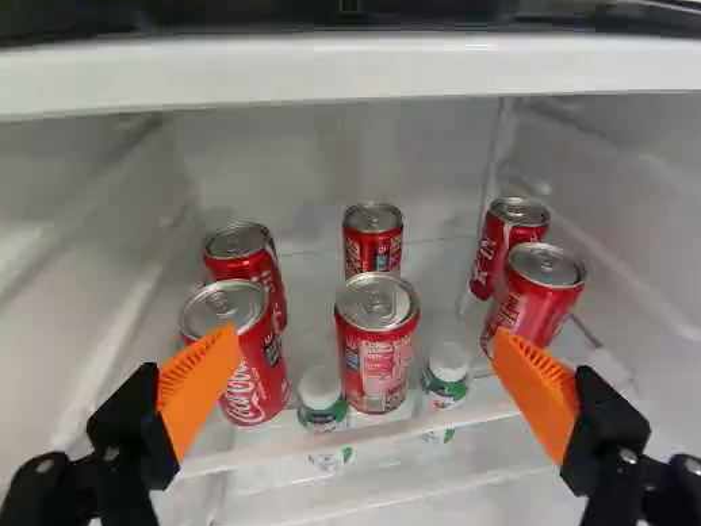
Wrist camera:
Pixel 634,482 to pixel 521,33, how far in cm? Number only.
14.5
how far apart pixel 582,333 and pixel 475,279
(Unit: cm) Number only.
11.2
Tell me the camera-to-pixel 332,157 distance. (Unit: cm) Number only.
39.3
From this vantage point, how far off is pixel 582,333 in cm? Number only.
30.1
